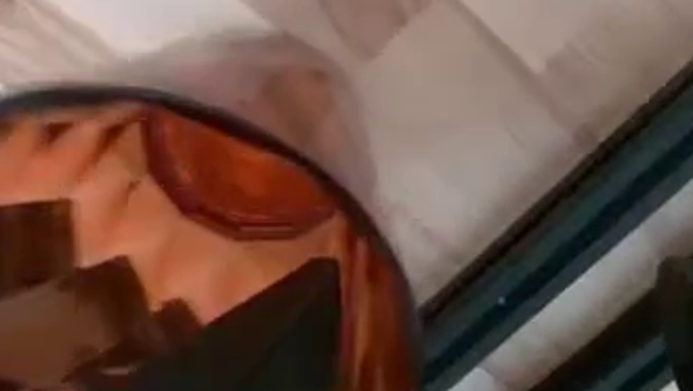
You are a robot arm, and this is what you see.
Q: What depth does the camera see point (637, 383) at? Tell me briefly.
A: Point (637, 383) sits 24 cm from the camera.
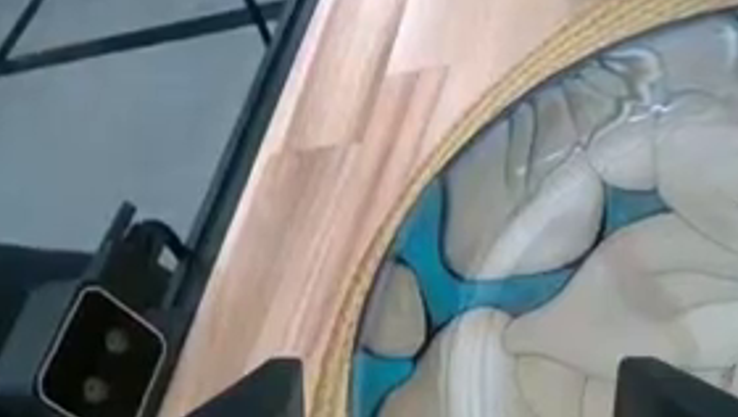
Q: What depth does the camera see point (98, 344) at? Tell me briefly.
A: Point (98, 344) sits 29 cm from the camera.
